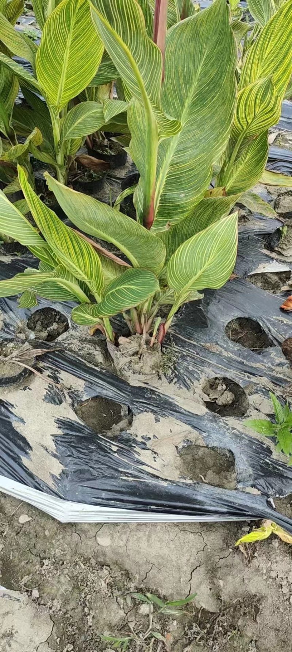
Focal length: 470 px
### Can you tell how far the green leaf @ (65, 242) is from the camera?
Estimated at 78.2 cm.

